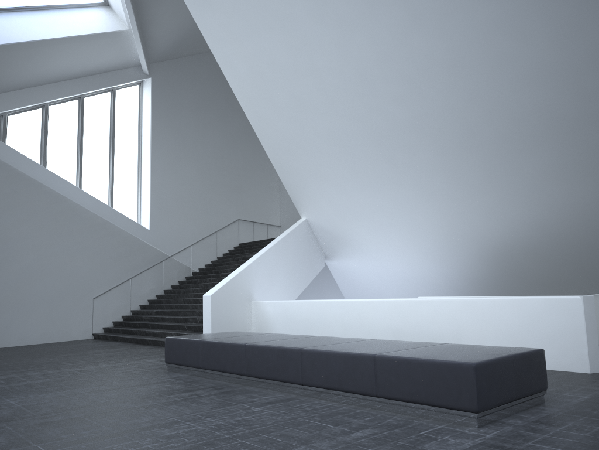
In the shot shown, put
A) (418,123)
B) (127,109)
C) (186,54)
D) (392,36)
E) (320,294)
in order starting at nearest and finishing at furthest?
(392,36), (418,123), (127,109), (186,54), (320,294)

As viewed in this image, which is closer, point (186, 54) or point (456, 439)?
point (456, 439)

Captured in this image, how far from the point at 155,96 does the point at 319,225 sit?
331 inches

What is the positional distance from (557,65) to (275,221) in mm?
19121

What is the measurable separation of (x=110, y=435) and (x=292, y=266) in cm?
1132

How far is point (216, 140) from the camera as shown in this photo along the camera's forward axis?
22732 millimetres

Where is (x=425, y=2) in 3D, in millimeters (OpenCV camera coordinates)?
(1996, -3516, 8215)

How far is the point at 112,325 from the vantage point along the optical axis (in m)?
17.3

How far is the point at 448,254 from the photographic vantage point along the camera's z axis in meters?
13.5

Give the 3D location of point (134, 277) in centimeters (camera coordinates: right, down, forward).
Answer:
(-579, 184, 1825)

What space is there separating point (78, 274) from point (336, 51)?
36.1ft

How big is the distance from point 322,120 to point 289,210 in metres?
13.7

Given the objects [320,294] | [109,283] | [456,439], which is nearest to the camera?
[456,439]

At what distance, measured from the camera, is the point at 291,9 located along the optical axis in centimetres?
1015

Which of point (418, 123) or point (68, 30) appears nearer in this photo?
point (418, 123)

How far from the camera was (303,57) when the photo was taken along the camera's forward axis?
11.0 m

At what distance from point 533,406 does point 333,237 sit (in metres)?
11.8

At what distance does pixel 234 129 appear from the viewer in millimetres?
23904

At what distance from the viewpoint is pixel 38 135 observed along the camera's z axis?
16.3 meters

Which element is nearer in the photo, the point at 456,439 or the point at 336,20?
the point at 456,439

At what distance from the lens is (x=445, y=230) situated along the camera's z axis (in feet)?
41.9

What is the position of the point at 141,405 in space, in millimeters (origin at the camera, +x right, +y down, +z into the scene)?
(-1827, 2083, 5988)

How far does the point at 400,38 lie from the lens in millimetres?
9062
